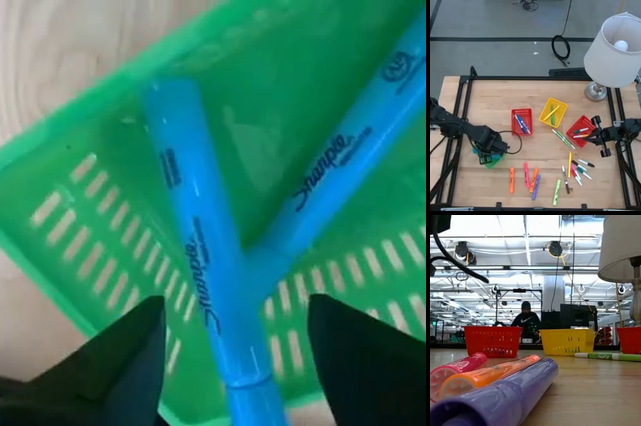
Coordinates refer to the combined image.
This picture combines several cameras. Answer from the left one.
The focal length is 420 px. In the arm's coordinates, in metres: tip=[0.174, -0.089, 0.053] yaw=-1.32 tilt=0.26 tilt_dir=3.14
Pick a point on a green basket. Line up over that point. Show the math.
Green basket: pixel (396, 297)
Going straight down, the gripper lands at: (231, 276)
Gap right in the image ≈ 0.058 m
Gap up in the image ≈ -0.020 m
Image right, in the arm's axes = (cos(yaw), sin(yaw)) = (cos(-1.32), sin(-1.32)) = (0.248, -0.969)
Image up, in the arm's axes = (-sin(yaw), cos(yaw)) = (0.969, 0.248)
Move = gap right × image right + gap up × image up = 0.058 × (0.248, -0.969) + (-0.020) × (0.969, 0.248) = (-0.005, -0.061) m
New position = tip + move = (0.174, -0.089) + (-0.005, -0.061) = (0.169, -0.150) m
Length of the move = √((-0.005)² + (-0.061)²) = 0.061 m
Lined up to begin with (within 0.02 m)? 0.061 ≥ 0.02, so no
